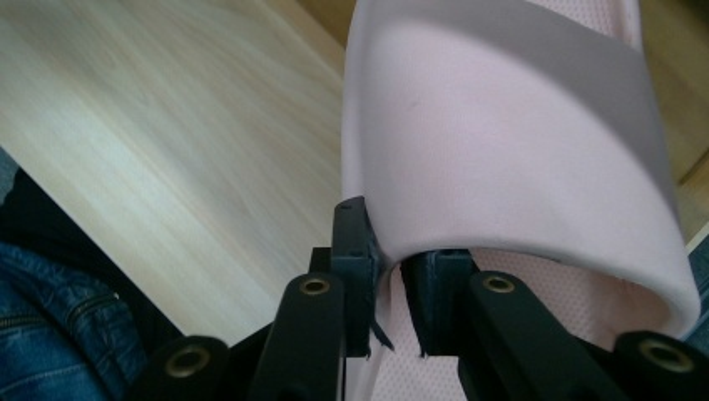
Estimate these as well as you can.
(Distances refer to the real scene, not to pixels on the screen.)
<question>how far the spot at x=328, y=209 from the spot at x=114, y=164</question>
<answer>20.8 centimetres</answer>
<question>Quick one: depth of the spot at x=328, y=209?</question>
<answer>35.0 centimetres</answer>
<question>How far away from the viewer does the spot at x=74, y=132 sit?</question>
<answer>34.3 centimetres</answer>
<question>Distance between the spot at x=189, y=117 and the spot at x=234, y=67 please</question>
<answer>6.5 centimetres</answer>
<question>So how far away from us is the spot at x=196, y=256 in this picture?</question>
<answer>34.2 centimetres</answer>
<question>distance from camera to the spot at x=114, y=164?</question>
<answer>34.3 centimetres</answer>
